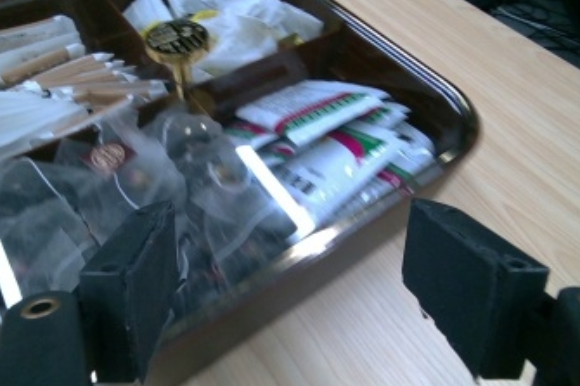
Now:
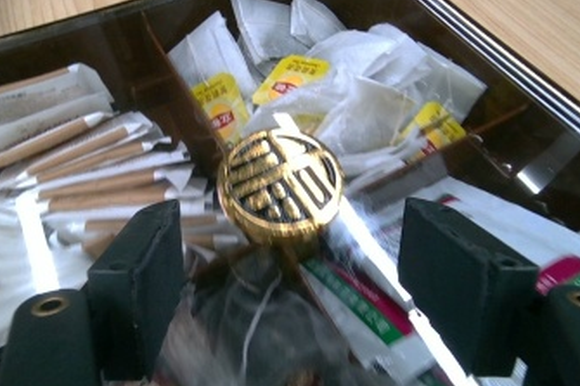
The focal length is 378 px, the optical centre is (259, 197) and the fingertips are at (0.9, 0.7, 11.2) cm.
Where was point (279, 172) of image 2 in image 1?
[177, 37]
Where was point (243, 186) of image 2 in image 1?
[157, 42]
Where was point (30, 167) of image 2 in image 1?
[31, 77]
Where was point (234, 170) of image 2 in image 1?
[154, 36]
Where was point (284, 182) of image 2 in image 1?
[179, 40]
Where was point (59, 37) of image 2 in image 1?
out of view
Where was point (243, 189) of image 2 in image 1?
[157, 43]
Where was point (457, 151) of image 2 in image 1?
[302, 55]
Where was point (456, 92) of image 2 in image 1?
[306, 27]
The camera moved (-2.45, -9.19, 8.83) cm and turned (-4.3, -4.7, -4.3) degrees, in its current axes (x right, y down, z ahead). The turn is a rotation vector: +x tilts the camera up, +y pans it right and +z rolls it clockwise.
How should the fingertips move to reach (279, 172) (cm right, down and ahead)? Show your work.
Match in image 1: (177, 37)
Lens distortion: small
Without the rotation = (177, 37) rotated by (4.3, 4.7, 4.3) degrees = (220, 0)
Disparity in y = 0 - 172 = -172 px
Pixels from centre = 0 - 197 = -197 px
Depth = (focal length * move down - pixels from centre * move ahead) / disparity = (378 * (-9.19) - (-197) * 8.83) / (-172) = (-3473.82 - (-1739.51)) / (-172) = -1734.31 / (-172) = 10.1 cm
Right of the camera = (x - centre x) * depth / focal length = (279 - 259) * 10.1 / 378 = 0.5 cm
Down from the camera = (y - centre y) * depth / focal length = (172 - 197) * 10.1 / 378 = -0.7 cm
Offset = (right, down, depth) - fingertips = (0.5, -0.7, 10.1) - (0.9, 0.7, 11.2) = (-0.4, -1.4, -1.1) cm
Between the fingers? maybe
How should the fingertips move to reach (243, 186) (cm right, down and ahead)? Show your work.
Match in image 1: (157, 42)
Lens distortion: small
Without the rotation = (157, 42) rotated by (4.3, 4.7, 4.3) degrees = (200, 5)
Disparity in y = 5 - 186 = -181 px
Pixels from centre = 5 - 197 = -192 px
Depth = (focal length * move down - pixels from centre * move ahead) / disparity = (378 * (-9.19) - (-192) * 8.83) / (-181) = (-3473.82 - (-1695.36)) / (-181) = -1778.46 / (-181) = 9.8 cm
Right of the camera = (x - centre x) * depth / focal length = (243 - 259) * 9.8 / 378 = -0.4 cm
Down from the camera = (y - centre y) * depth / focal length = (186 - 197) * 9.8 / 378 = -0.3 cm
Offset = (right, down, depth) - fingertips = (-0.4, -0.3, 9.8) - (0.9, 0.7, 11.2) = (-1.3, -1.0, -1.4) cm
Between the fingers? maybe
